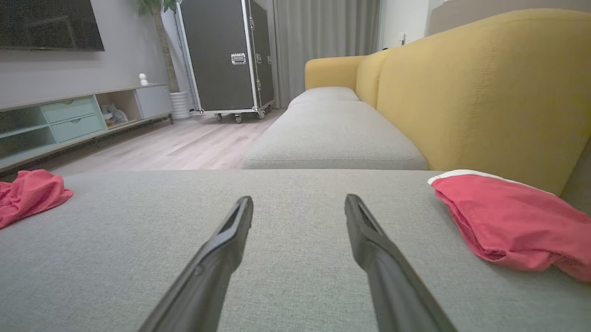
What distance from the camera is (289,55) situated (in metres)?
3.369

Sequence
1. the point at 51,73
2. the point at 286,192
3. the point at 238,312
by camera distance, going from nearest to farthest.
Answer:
the point at 238,312 → the point at 286,192 → the point at 51,73

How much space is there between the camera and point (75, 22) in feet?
6.430

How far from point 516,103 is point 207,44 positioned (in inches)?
108.20

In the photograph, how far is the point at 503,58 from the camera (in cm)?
46.3

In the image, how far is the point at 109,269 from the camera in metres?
0.241

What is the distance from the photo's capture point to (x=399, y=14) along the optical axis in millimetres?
2094

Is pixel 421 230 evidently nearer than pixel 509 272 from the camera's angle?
No

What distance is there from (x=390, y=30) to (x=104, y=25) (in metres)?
3.080

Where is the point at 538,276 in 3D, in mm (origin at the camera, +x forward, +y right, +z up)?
(212, 238, -91)

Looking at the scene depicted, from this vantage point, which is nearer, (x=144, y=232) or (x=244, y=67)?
(x=144, y=232)

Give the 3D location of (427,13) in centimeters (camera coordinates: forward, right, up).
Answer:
(145.8, 86.9, 113.5)

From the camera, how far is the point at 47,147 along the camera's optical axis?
1.616 m

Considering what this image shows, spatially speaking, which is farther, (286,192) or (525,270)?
(286,192)

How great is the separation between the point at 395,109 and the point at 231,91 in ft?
6.824

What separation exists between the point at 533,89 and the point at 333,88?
2146 mm

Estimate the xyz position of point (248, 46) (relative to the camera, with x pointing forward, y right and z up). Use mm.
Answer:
(2382, -503, 1464)

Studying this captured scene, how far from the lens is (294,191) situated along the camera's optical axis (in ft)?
1.215

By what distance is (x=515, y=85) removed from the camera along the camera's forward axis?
1.535 ft

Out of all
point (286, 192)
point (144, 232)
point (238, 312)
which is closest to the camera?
point (238, 312)

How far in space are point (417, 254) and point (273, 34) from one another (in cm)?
380.5

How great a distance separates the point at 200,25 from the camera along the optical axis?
2.337m

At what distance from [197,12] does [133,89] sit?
104.0 centimetres
